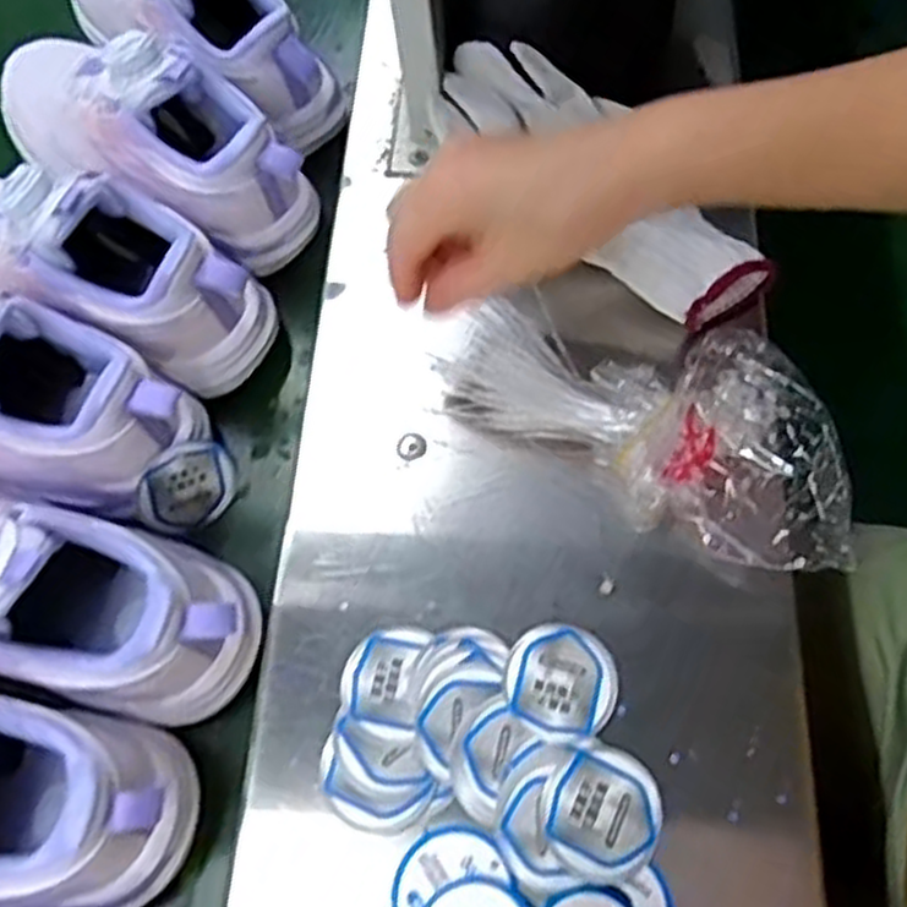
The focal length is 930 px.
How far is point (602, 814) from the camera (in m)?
0.379
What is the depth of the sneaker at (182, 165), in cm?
51.4
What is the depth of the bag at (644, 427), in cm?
45.9
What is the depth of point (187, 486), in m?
0.460
